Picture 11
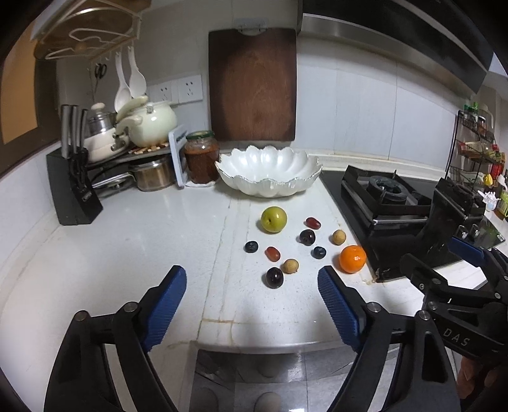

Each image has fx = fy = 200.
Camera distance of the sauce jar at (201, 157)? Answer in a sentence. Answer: Along the camera's viewing axis, the sauce jar at (201, 157) is 501mm out.
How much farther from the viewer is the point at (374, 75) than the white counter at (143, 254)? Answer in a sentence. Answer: Relative to the white counter at (143, 254), the point at (374, 75) is further back by 122mm.
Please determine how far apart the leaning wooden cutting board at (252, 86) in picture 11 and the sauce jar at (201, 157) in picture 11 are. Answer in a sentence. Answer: Going straight from the leaning wooden cutting board at (252, 86) in picture 11 to the sauce jar at (201, 157) in picture 11 covers 270mm.
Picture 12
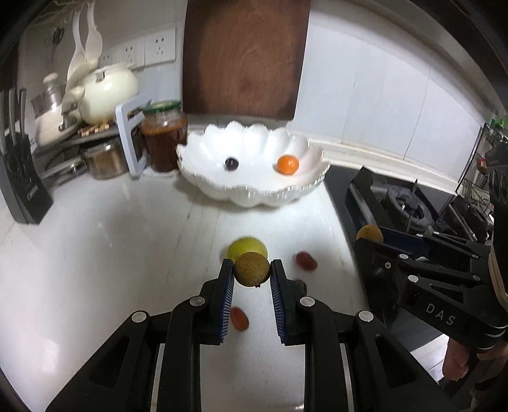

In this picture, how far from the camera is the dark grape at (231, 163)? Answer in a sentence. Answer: The dark grape at (231, 163) lies at roughly 378mm from the camera.
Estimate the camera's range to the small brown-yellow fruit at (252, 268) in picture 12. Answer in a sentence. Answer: The small brown-yellow fruit at (252, 268) in picture 12 sits 108mm from the camera.
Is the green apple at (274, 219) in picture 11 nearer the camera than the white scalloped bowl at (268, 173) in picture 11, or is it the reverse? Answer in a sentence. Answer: Weighing the green apple at (274, 219) in picture 11 against the white scalloped bowl at (268, 173) in picture 11 for camera distance, the nearer is the green apple.
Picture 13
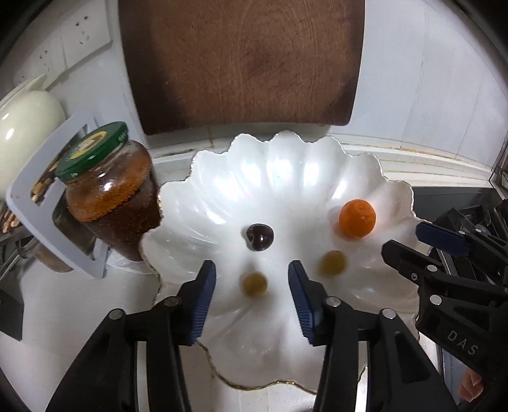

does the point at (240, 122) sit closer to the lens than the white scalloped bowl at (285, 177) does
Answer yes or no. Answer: Yes.
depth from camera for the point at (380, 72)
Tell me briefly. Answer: The point at (380, 72) appears at a camera distance of 175mm.
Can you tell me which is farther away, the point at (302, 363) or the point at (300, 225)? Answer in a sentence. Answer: Seen from the camera, of the point at (302, 363) and the point at (300, 225) the further one is the point at (300, 225).
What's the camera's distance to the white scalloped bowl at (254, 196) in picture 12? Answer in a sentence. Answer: The white scalloped bowl at (254, 196) in picture 12 sits 263mm from the camera.
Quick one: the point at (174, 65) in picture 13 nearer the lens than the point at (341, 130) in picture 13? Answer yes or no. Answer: Yes.
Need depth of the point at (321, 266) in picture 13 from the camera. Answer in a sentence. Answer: Looking through the camera, the point at (321, 266) in picture 13 is about 192mm away.
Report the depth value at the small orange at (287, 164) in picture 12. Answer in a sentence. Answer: In camera coordinates, the small orange at (287, 164) in picture 12 has a depth of 377mm.
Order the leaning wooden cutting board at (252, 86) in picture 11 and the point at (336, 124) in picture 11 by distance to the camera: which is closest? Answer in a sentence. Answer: Comparing how far the leaning wooden cutting board at (252, 86) in picture 11 and the point at (336, 124) in picture 11 are from the camera, the nearer is the leaning wooden cutting board at (252, 86) in picture 11.
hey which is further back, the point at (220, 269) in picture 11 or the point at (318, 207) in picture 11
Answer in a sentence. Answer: Seen from the camera, of the point at (220, 269) in picture 11 and the point at (318, 207) in picture 11 the further one is the point at (318, 207) in picture 11.
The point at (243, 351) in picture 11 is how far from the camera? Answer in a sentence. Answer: The point at (243, 351) in picture 11 is at a depth of 197mm.
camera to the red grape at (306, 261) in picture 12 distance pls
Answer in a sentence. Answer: From the lens, the red grape at (306, 261) in picture 12 is about 242mm away.
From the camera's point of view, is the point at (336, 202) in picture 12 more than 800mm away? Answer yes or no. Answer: No.
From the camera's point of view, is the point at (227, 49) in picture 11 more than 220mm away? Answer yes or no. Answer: Yes.
